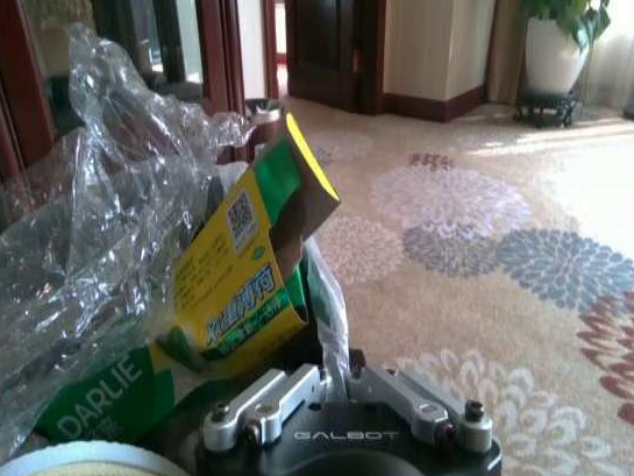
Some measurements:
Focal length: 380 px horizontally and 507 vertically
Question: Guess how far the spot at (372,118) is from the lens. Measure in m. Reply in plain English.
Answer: The distance from the camera to the spot at (372,118) is 2.337 m.

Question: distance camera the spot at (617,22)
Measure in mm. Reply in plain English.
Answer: In camera coordinates, the spot at (617,22) has a depth of 2227 mm.

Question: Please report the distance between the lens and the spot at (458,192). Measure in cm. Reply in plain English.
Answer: The distance between the lens and the spot at (458,192) is 143.7 cm.

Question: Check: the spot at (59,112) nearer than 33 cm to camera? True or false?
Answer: False.

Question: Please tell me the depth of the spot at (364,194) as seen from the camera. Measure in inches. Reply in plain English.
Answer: From the lens, the spot at (364,194) is about 57.3 in away.

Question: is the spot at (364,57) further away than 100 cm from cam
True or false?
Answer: True.

